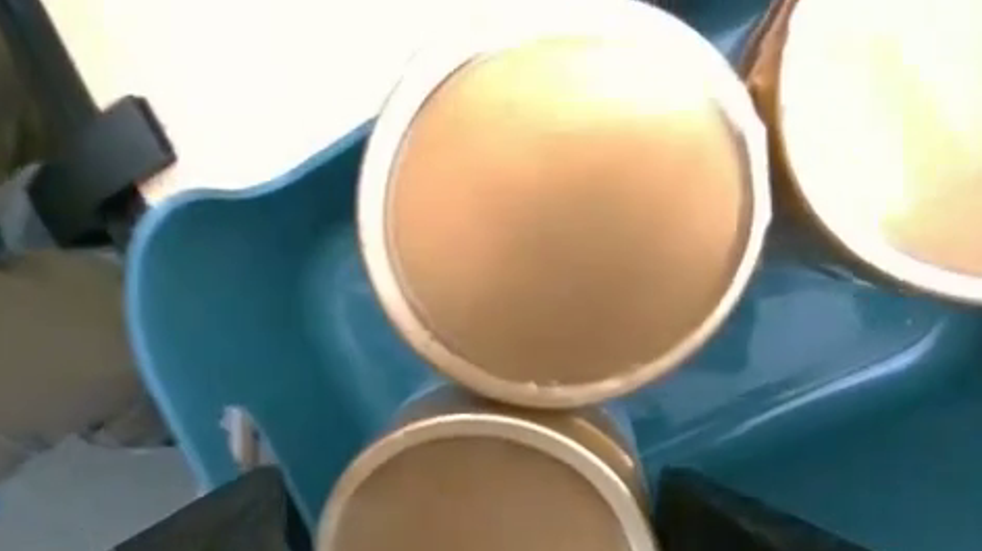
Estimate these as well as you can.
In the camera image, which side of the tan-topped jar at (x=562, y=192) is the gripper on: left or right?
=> left
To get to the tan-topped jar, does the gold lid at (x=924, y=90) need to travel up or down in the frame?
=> down
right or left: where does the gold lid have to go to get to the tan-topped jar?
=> left
